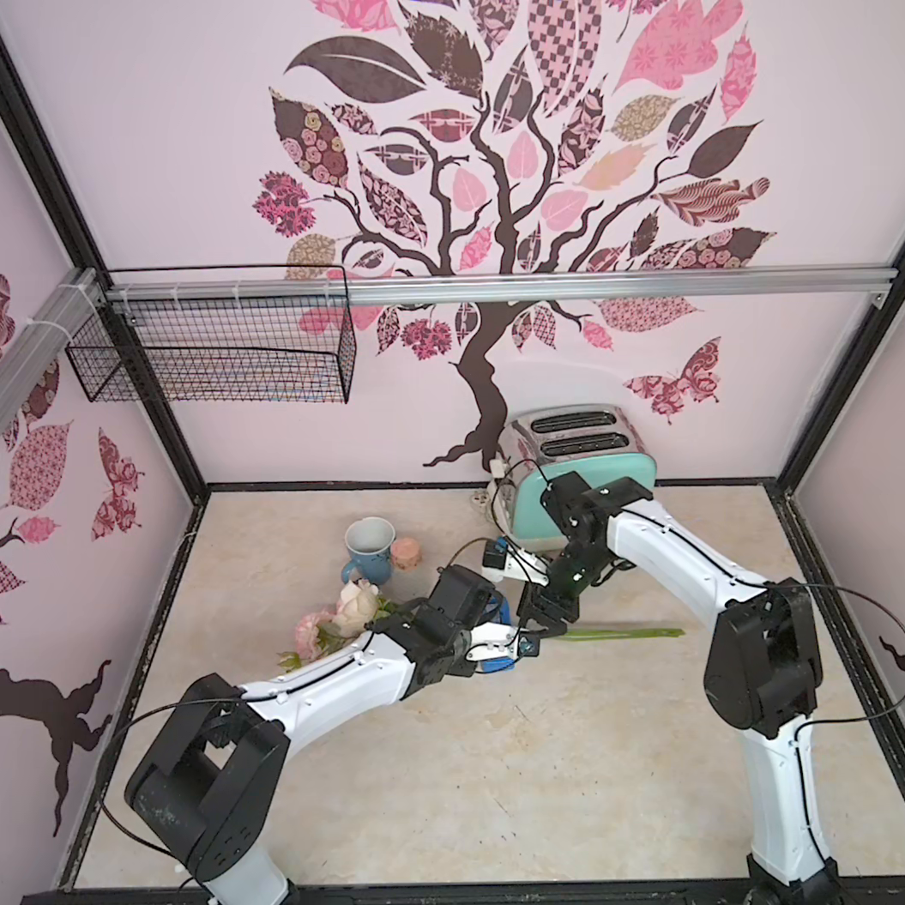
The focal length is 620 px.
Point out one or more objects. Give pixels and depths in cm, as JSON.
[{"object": "black wire basket", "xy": [191, 346], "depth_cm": 122.7}]
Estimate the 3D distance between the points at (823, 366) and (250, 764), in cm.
113.0
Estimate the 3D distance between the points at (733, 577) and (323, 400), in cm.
59.7
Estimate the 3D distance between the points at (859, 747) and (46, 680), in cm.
113.7
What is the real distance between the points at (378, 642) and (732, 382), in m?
0.859
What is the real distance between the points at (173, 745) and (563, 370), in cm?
86.4
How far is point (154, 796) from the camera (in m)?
0.466
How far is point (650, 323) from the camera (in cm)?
103.3
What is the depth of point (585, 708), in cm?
93.8
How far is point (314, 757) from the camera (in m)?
0.897
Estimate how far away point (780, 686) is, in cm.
57.6
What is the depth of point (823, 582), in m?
1.150
